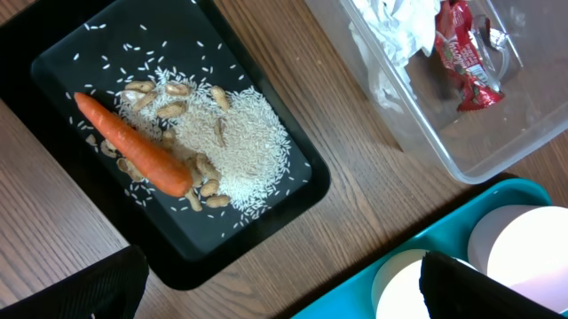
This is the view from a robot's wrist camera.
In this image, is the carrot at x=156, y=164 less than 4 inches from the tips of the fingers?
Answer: No.
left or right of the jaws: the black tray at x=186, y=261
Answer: Left.
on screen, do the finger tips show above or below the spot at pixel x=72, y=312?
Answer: Above.
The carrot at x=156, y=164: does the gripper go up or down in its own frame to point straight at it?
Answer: Down.
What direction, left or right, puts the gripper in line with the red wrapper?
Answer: Right.
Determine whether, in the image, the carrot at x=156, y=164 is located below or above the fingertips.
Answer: Above.
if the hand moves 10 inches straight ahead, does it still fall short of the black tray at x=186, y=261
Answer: No.
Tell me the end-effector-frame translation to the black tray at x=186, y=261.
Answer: 4.0 inches left / 6.1 inches down / 6.0 inches forward.
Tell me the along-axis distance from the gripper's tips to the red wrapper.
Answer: 7.8 inches.
